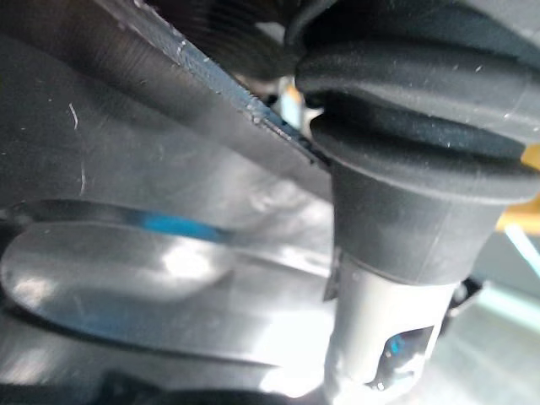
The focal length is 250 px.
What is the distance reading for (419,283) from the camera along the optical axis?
0.380 ft

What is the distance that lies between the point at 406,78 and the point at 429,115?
12mm

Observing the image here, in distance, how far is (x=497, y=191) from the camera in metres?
0.082

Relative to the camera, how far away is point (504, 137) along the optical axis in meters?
0.070

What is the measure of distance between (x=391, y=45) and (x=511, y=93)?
27 mm

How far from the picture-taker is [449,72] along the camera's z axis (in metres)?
0.051

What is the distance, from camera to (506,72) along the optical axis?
5.0cm

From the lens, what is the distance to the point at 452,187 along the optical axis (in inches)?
2.66

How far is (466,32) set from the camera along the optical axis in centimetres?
6.1

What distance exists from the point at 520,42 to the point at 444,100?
26 millimetres

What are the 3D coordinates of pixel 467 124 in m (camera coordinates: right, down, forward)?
(0.045, -0.021, 0.061)

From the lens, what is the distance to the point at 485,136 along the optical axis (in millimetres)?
67

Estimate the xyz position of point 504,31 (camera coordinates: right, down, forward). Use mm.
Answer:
(54, -43, 60)

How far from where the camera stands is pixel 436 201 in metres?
0.093

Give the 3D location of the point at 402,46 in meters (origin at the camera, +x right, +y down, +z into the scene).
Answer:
(0.028, -0.038, 0.059)

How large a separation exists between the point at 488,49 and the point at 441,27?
0.047 ft
